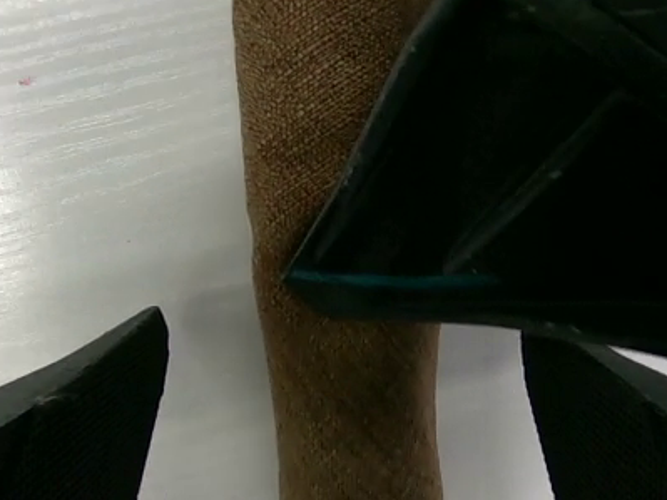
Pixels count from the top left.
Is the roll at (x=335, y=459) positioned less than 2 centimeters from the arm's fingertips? No.
